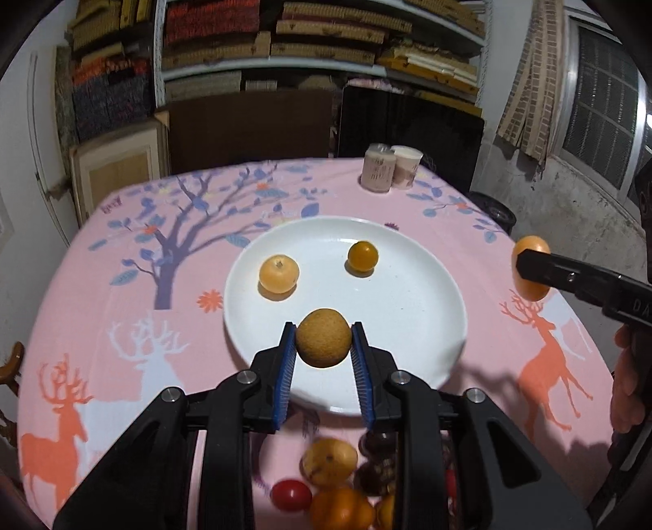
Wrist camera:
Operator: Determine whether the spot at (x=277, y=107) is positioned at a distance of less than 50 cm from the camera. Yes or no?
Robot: no
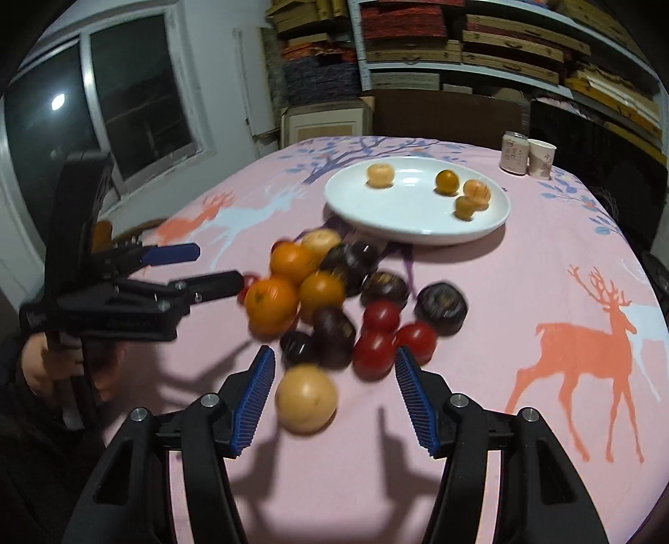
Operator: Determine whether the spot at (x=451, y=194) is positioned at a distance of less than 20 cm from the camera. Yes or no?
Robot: no
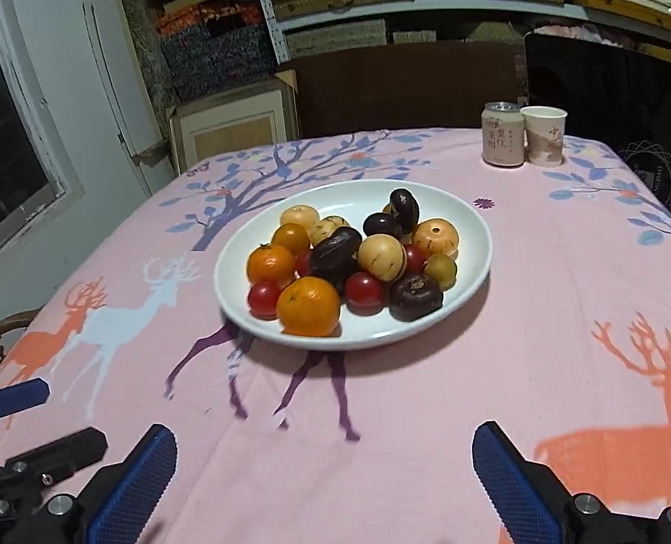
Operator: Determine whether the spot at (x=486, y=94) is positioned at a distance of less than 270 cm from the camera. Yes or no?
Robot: yes
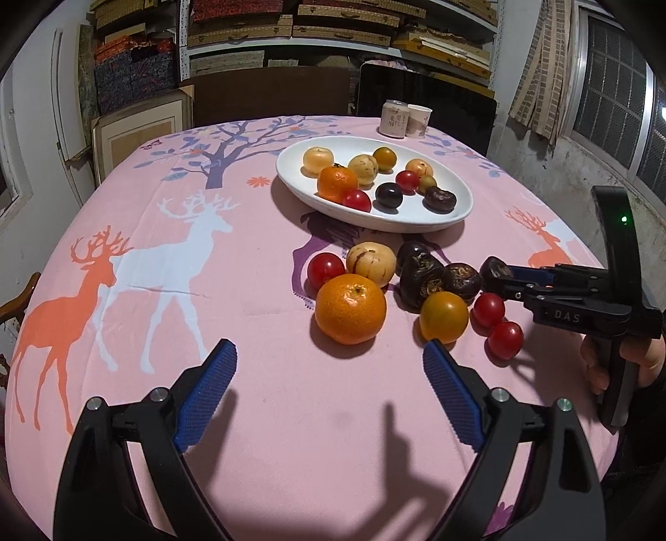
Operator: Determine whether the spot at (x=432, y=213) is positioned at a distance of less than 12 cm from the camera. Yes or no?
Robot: no
